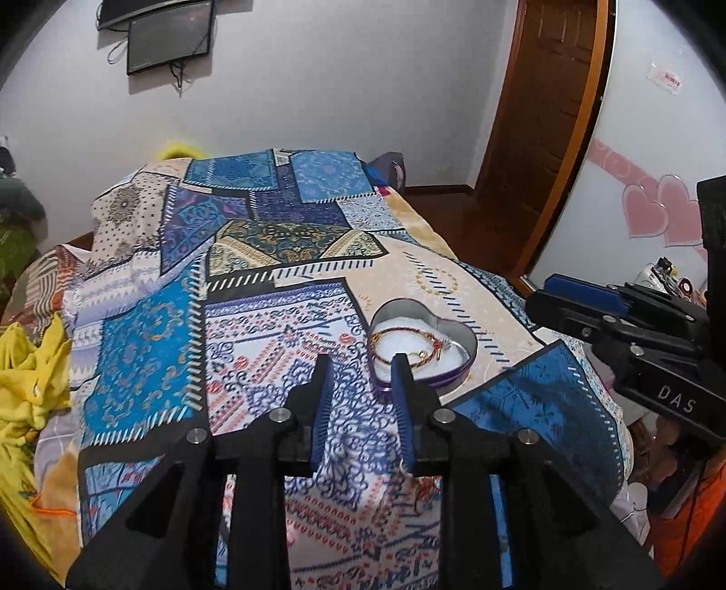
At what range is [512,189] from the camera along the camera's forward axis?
1.726m

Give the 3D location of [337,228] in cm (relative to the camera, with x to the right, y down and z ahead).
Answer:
(-4.0, -10.0, 42.7)

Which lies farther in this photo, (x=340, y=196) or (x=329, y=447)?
(x=340, y=196)

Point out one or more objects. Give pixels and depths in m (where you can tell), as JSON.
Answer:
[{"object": "yellow cloth", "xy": [27, 386]}, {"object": "heart-shaped tin", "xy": [470, 347], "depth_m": 0.233}, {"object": "patchwork bedspread", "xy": [272, 254], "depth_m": 0.341}]

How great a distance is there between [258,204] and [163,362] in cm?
48.1

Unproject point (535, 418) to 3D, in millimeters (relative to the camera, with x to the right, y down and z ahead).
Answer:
(156, 114, 199)

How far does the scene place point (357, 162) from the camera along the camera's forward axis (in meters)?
0.742

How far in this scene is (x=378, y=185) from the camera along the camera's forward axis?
0.728 m

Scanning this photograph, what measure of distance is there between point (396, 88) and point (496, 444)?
174.6cm

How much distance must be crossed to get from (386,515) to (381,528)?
0.036 feet

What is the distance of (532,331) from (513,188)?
1855mm

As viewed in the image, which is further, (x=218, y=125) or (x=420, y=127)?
(x=420, y=127)

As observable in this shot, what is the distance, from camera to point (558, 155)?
50.57 inches

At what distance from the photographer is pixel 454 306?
311 millimetres

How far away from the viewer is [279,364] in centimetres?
25.1

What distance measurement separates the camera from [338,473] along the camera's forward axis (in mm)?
177

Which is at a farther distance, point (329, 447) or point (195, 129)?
point (195, 129)

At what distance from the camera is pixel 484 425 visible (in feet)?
0.668
